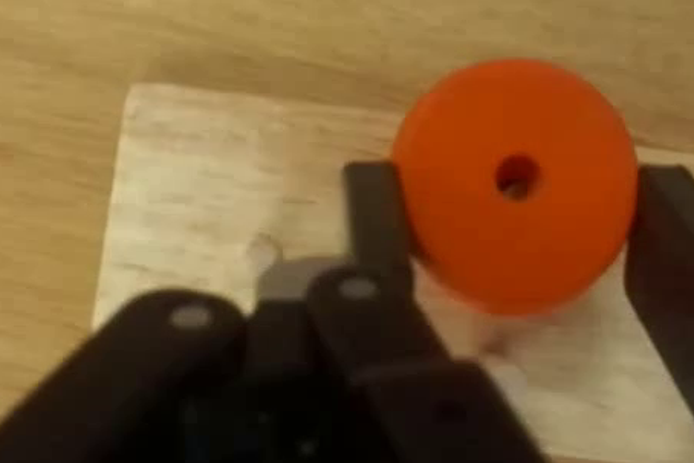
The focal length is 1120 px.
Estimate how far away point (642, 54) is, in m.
0.209
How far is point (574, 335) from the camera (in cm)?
19.5
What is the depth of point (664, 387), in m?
0.194
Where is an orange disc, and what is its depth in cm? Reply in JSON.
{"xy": [514, 145], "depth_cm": 16.2}
